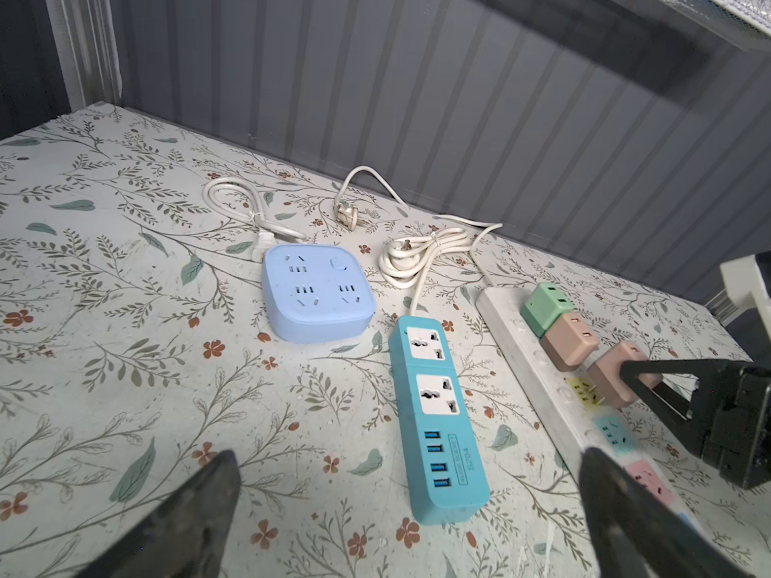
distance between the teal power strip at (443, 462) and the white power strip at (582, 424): 15.4 cm
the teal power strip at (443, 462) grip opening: 5.5 cm
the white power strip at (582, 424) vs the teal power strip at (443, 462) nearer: the teal power strip
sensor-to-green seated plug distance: 37.4 cm
